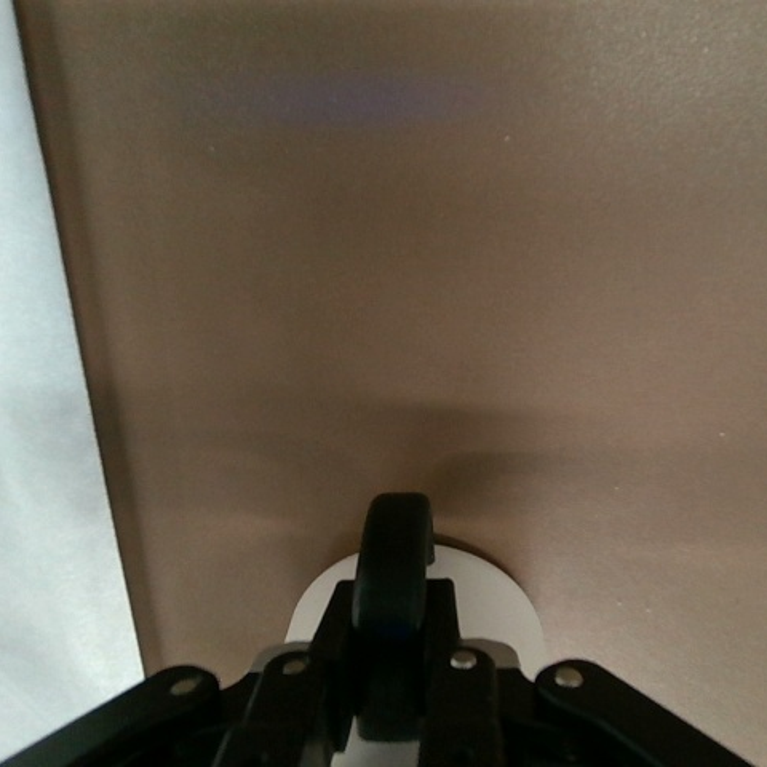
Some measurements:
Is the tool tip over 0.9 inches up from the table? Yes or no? Yes
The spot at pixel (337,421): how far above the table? 0.0 inches
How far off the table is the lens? 6.4 inches
